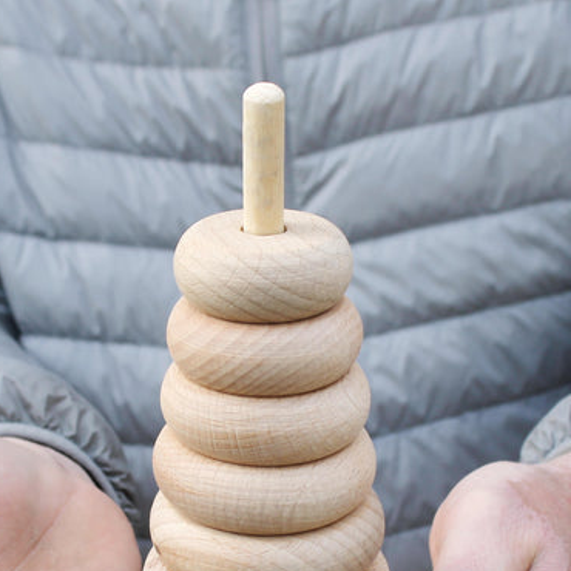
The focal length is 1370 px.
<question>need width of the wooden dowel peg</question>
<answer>Approx. 1.1 centimeters.</answer>
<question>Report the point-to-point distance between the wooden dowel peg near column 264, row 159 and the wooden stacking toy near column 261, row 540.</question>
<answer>Approx. 11.7 centimeters.</answer>
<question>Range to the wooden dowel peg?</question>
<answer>Approx. 40.7 centimeters.</answer>
